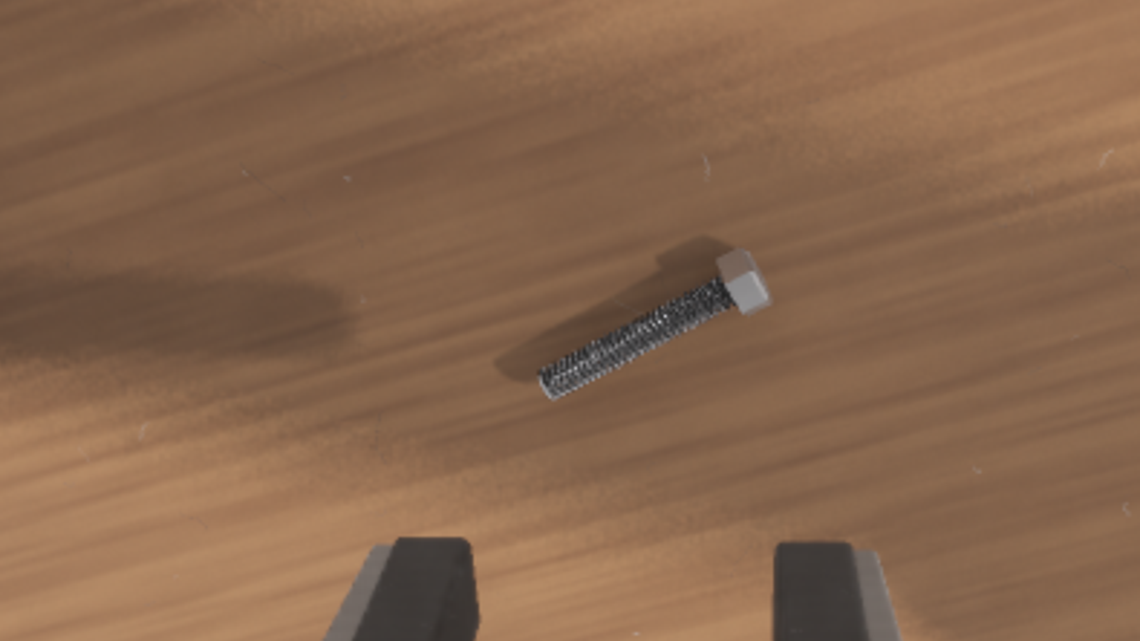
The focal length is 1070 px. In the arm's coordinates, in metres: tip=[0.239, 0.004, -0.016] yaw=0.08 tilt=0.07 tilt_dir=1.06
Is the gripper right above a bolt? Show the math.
Bolt: pixel (662, 324)
Where the gripper would land: (638, 360)
Error right in the image ≈ 0.004 m
Error up in the image ≈ 0.009 m
Image right, in the arm's axes = (cos(yaw), sin(yaw)) = (cos(0.08), sin(0.08)) = (0.997, 0.080)
Image up, in the arm's axes = (-sin(yaw), cos(yaw)) = (-0.080, 0.997)
Move = error right × image right + error up × image up = 0.004 × (0.997, 0.080) + 0.009 × (-0.080, 0.997) = (0.003, 0.009) m
New position = tip + move = (0.239, 0.004) + (0.003, 0.009) = (0.242, 0.013) m
Distance to move = √(0.003² + 0.009²) = 0.009 m
Lined up (within 0.02 m)? 0.009 < 0.02, so yes
